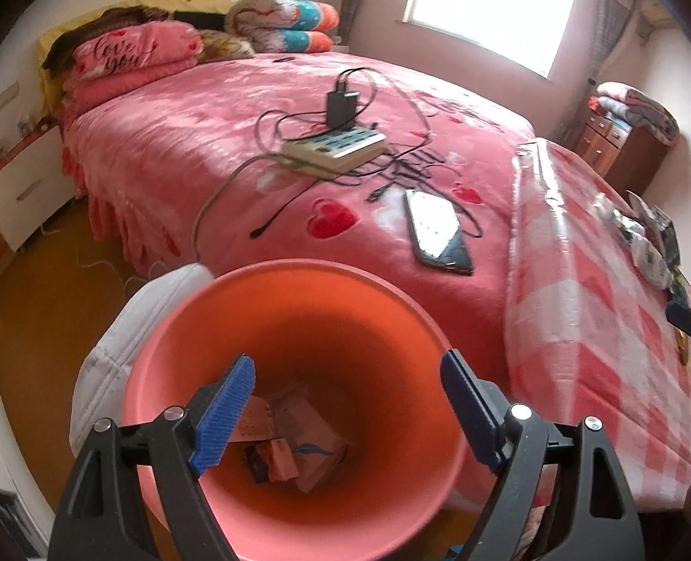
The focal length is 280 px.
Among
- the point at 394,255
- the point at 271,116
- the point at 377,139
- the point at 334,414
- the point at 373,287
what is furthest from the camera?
the point at 271,116

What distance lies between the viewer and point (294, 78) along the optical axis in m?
0.729

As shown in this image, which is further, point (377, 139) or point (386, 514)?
point (377, 139)

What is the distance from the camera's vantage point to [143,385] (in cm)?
12.5

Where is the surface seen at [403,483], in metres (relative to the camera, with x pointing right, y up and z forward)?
(0.042, -0.149, 0.161)

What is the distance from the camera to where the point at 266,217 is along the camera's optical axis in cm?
29.6

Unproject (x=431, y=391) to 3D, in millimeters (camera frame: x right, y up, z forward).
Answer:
(64, -82, 188)

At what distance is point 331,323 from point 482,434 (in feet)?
0.608

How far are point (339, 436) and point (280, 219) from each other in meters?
0.258

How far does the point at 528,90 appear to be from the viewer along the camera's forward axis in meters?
1.625

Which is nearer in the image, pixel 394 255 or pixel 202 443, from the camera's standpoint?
pixel 202 443

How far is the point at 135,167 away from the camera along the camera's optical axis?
380mm

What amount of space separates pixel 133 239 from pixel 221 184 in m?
0.331

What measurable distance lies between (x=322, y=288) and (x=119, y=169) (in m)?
0.543

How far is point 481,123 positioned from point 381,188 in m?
0.620

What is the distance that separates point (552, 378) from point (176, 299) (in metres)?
0.293

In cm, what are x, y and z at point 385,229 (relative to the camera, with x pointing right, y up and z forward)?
(4.0, 5.2, 27.9)

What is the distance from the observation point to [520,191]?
314 mm

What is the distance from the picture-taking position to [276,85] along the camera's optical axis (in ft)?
2.184

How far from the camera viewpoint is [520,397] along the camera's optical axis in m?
0.156

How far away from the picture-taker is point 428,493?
0.130 meters

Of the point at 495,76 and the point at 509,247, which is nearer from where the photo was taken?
the point at 509,247

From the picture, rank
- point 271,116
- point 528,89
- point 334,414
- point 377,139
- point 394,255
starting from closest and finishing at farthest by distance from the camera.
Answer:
point 394,255, point 334,414, point 377,139, point 271,116, point 528,89
